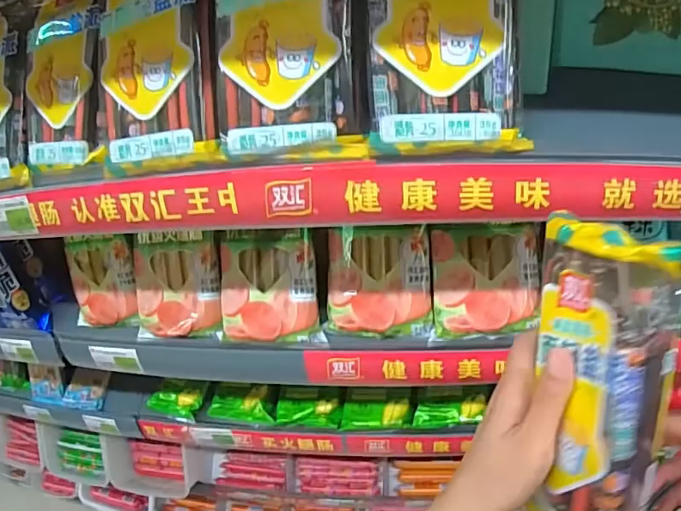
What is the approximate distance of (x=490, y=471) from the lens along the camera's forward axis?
266 millimetres

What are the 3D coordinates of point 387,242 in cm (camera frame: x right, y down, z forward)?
(4.9, -1.4, 55.1)

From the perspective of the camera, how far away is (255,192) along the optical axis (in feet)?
1.289

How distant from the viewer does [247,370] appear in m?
0.605

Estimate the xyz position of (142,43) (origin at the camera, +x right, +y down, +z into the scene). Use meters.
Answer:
(-0.163, -0.158, 0.370)

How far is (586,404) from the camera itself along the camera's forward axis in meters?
0.248

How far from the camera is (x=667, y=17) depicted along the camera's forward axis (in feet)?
1.200

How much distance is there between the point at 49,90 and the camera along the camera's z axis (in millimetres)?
407

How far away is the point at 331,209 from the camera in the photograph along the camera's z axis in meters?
0.387

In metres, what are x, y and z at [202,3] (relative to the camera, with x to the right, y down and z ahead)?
(-0.118, -0.191, 0.372)

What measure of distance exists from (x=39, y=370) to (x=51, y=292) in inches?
10.74

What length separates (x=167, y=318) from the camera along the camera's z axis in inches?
23.36

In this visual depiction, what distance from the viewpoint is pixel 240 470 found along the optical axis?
100.3 centimetres

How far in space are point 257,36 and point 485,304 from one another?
339 millimetres
